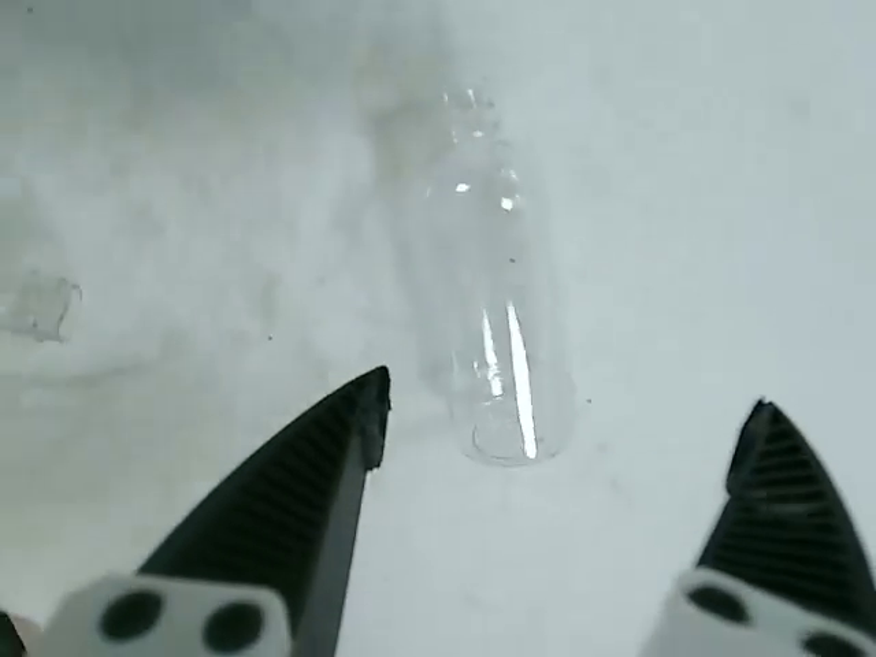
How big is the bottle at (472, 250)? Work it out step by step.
Actual span ≈ 13.9 cm
Edges: (435, 96), (525, 464)
Span in pixels = √((525 − 435)² + (464 − 96)²) = 379 px
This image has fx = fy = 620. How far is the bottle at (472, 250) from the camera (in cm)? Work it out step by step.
Distance = focal length × actual span / span in pixels = 620 × 13.9 / 379 = 22.7 cm
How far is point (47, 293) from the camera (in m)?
0.193
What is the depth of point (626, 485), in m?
0.255
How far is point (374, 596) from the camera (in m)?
0.248
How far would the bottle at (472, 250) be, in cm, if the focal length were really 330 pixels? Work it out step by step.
Distance = focal length × actual span / span in pixels = 330 × 13.9 / 379 = 12.1 cm
